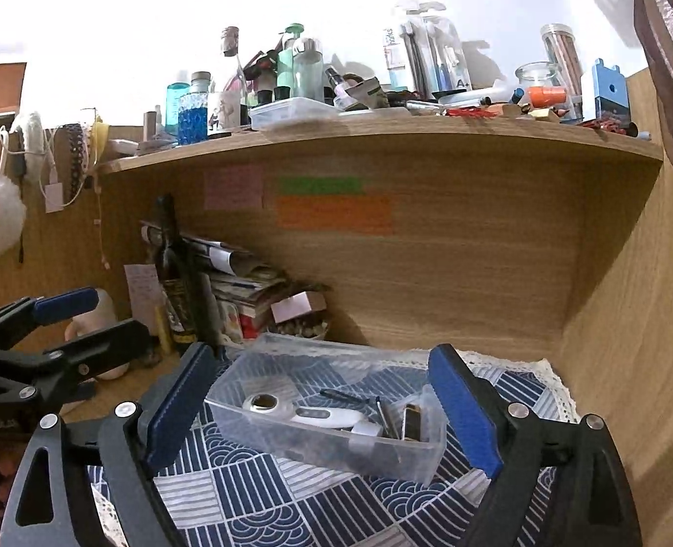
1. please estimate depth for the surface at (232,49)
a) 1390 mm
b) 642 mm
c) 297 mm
c) 297 mm
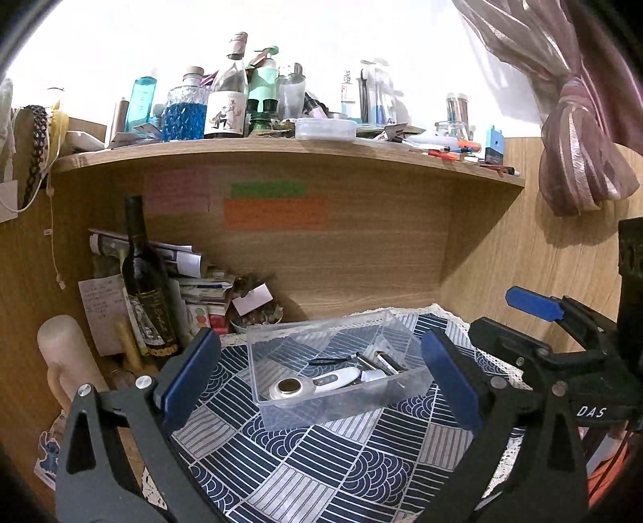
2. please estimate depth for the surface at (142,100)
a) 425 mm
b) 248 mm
b) 248 mm
